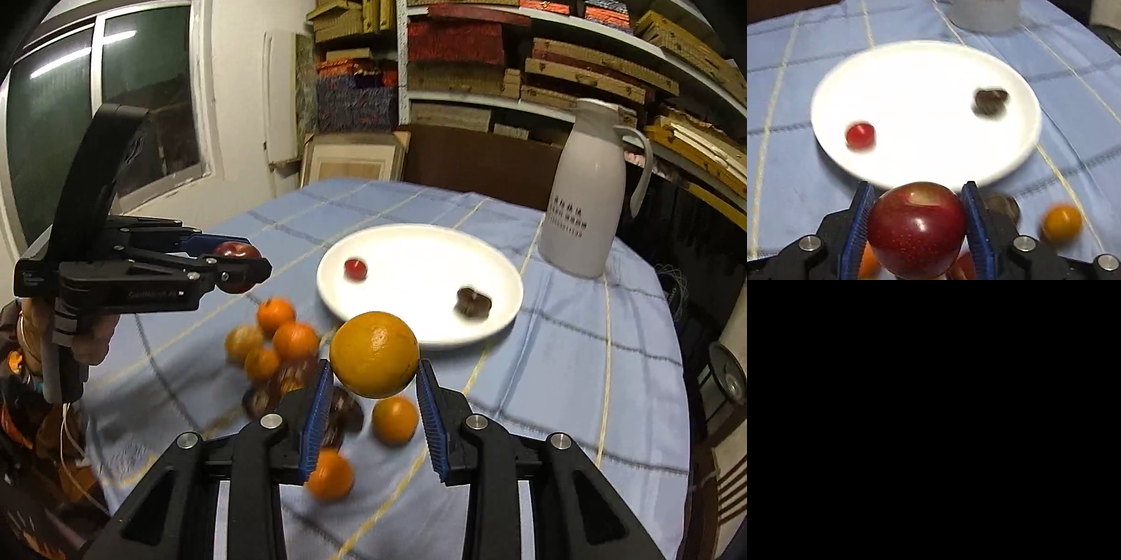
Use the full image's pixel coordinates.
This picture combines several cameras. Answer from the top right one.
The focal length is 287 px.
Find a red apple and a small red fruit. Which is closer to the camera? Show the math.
Red apple: at (917, 230), depth ≈ 9.2 cm
Small red fruit: at (860, 135), depth ≈ 28.0 cm
Compare the depths: 9.2 < 28.0
Closer to the camera: red apple
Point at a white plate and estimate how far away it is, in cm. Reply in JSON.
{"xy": [1018, 149], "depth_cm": 27.2}
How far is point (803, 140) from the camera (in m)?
0.317
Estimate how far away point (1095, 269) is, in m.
0.061
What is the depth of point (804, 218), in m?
0.243
